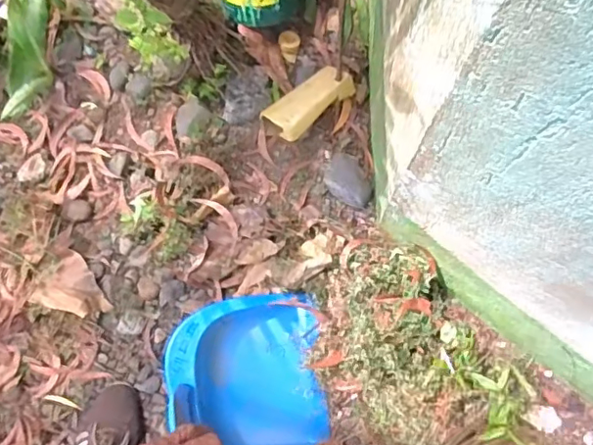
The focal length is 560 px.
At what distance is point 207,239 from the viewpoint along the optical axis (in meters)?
1.083

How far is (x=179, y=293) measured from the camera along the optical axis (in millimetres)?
1098

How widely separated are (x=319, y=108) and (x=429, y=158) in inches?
20.37

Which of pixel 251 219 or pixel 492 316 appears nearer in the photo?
pixel 492 316

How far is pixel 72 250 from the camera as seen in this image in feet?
3.632

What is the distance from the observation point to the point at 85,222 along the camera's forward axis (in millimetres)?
1133

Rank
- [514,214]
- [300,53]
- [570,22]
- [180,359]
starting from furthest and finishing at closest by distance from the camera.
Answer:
[300,53]
[180,359]
[514,214]
[570,22]

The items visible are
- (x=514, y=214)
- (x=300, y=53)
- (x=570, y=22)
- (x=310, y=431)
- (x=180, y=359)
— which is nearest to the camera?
(x=570, y=22)

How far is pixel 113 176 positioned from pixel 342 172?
0.469m

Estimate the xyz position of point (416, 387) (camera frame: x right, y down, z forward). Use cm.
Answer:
(19.3, 26.5, 89.5)

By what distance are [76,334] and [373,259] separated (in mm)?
600

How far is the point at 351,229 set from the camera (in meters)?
1.096

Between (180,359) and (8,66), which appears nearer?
(180,359)

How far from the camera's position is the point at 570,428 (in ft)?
3.360

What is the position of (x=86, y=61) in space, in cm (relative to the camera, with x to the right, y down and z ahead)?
(-45.3, -34.7, 119.9)

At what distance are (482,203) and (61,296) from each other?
0.821 metres

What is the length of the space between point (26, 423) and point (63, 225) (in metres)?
0.387

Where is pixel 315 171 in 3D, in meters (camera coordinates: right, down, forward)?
(0.039, -0.104, 1.128)

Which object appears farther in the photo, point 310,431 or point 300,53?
point 300,53

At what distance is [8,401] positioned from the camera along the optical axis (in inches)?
42.35

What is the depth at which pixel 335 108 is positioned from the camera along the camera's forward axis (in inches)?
44.26

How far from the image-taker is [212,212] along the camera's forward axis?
1.096 metres

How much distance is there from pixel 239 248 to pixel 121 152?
0.327 m
